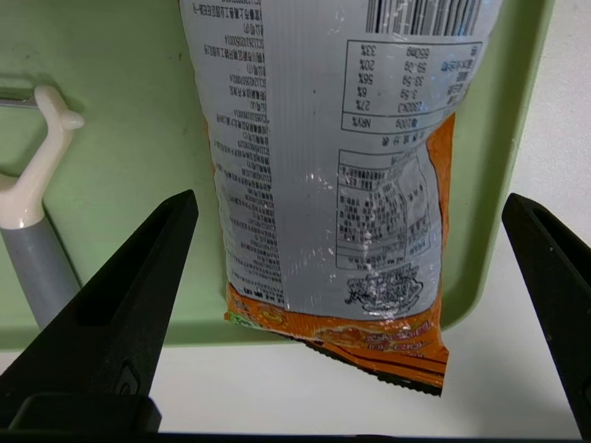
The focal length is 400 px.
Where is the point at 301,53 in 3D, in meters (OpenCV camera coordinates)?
(0.002, -0.040, 0.094)

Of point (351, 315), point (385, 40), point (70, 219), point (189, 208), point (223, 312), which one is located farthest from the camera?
point (223, 312)

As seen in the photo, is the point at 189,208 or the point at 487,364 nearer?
the point at 189,208

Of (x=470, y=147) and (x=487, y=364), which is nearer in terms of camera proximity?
(x=470, y=147)

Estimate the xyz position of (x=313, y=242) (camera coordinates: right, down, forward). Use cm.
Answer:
(0.6, 0.7, 12.8)

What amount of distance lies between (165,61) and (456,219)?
0.434ft

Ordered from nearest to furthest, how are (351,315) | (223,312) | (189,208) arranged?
(189,208) < (351,315) < (223,312)

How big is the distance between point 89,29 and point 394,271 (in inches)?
5.11

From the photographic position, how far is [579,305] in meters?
0.08

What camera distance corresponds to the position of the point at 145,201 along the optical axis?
6.98 inches

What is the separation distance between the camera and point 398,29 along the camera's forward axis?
86 millimetres

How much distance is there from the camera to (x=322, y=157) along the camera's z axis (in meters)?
0.11

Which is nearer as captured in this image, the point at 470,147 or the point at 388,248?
the point at 388,248

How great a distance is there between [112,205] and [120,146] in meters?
0.03

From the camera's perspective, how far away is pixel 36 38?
0.14 m

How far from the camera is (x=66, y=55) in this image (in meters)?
0.14

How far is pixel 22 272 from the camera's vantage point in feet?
0.61

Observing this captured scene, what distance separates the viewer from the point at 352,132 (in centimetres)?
10.3

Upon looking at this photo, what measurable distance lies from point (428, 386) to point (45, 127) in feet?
0.64

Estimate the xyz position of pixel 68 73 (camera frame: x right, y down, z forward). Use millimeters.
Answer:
(-81, -53, 146)

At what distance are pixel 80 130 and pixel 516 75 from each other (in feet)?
0.53

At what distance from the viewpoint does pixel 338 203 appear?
117mm

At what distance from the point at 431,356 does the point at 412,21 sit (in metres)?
0.14
